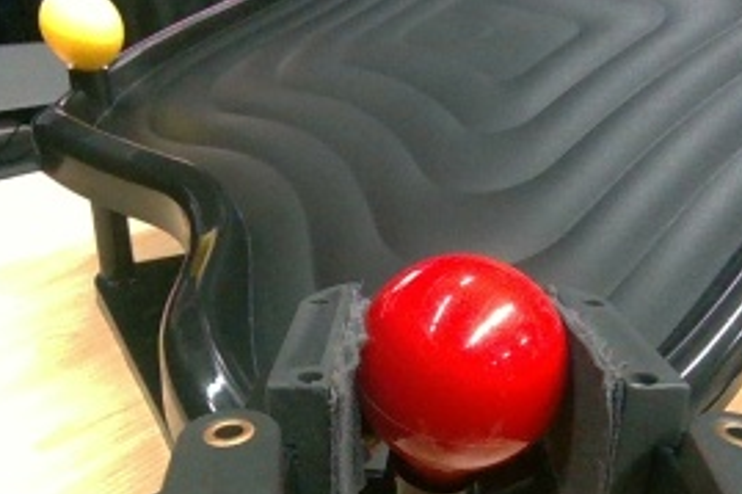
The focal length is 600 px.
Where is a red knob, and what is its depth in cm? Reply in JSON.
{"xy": [462, 360], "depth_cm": 8.2}
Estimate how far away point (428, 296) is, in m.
0.088
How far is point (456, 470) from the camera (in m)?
0.091
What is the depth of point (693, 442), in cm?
7.0
